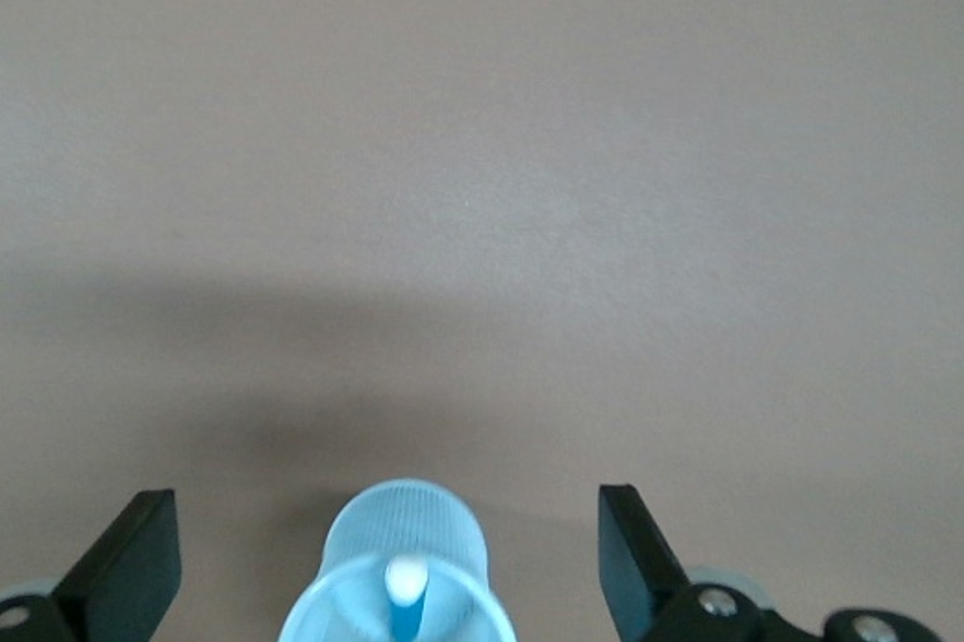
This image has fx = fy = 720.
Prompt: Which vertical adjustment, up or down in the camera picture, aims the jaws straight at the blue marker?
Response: down

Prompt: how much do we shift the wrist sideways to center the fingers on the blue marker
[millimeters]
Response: right 2

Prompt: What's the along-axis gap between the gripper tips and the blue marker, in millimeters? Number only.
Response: 77

